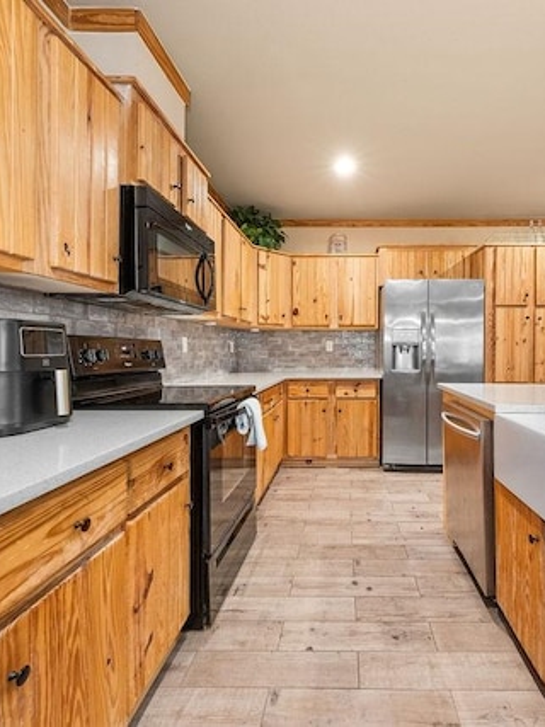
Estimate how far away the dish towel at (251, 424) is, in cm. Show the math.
Edges: (251, 396), (260, 451)
Real size: about 28.7 cm
Apparent size = sqrt((260 - 251)^2 + (451 - 396)^2) = 56 px
Focal length: about 450 px
Distance from the camera = focal length * real size / apparent size = 450 * 28.7 / 56 = 230.6 cm
